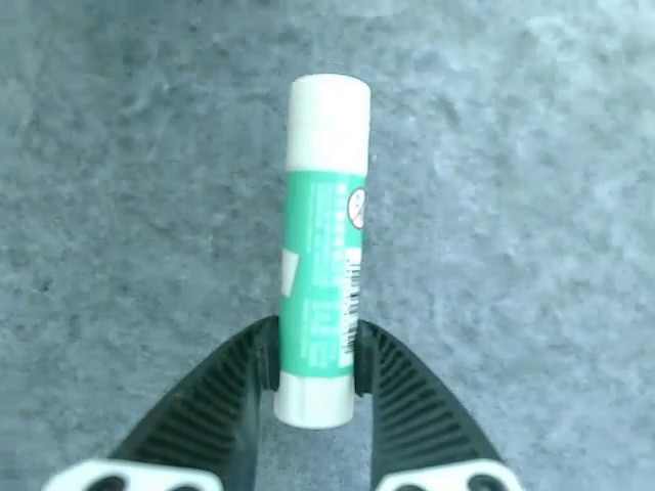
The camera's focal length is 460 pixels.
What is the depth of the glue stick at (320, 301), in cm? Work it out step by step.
Real size: about 8.8 cm
Opposite edges: (314, 427), (331, 74)
Size in pixels = sqrt((331 - 314)^2 + (427 - 74)^2) = 353 px
Distance = focal length * real size / size in pixels = 460 * 8.8 / 353 = 11.5 cm
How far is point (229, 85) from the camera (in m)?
0.160
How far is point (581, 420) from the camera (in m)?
0.162
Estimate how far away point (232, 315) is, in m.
0.165
